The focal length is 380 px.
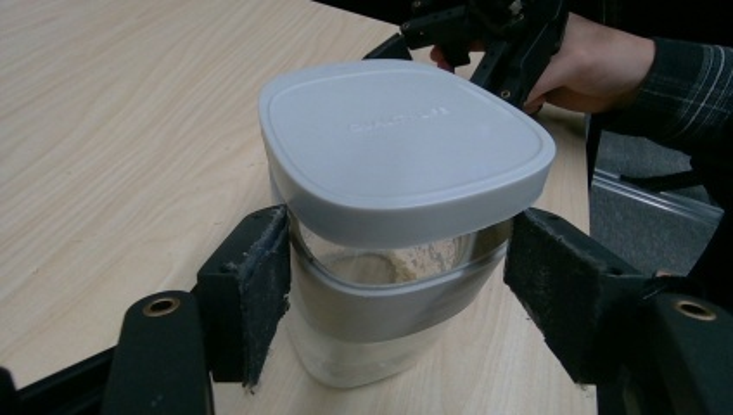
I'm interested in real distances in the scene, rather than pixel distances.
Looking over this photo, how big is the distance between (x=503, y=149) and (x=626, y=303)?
42 mm

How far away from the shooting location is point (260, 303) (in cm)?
7.6

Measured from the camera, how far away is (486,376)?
18.6 centimetres

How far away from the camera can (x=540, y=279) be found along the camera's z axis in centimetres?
8.6

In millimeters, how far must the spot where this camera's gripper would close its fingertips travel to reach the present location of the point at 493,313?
124

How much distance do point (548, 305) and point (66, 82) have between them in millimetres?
360

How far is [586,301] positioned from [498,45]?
0.213 meters

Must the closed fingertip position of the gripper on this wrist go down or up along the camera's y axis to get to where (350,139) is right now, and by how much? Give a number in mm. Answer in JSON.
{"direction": "up", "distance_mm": 24}

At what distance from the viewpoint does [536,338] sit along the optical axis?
0.663 feet

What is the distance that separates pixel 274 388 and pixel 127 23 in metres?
0.361

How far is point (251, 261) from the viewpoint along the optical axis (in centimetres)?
7.3

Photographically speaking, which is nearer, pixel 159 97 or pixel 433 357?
pixel 433 357

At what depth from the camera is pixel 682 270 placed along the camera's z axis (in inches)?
41.93

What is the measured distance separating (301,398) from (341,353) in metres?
0.044

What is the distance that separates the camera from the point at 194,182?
0.791ft

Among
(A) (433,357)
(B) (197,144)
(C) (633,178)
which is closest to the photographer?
(A) (433,357)

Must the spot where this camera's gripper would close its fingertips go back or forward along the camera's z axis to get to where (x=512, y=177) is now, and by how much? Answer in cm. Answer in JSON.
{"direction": "back", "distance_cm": 2.9}

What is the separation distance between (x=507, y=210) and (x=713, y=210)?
1574 millimetres

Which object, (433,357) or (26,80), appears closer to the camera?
(433,357)

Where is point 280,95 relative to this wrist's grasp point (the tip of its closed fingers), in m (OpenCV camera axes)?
(-0.036, -0.042, 0.002)

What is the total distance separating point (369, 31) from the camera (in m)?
0.395

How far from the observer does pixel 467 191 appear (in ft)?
0.265

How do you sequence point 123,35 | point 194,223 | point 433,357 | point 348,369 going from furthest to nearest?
point 123,35 > point 194,223 > point 433,357 > point 348,369

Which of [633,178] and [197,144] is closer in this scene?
[197,144]

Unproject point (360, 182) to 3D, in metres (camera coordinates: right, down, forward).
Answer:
(-0.001, -0.006, 0.082)

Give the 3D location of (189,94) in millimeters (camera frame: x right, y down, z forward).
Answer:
(-140, -90, 295)

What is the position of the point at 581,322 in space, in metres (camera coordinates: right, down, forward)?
(0.042, 0.022, 0.073)
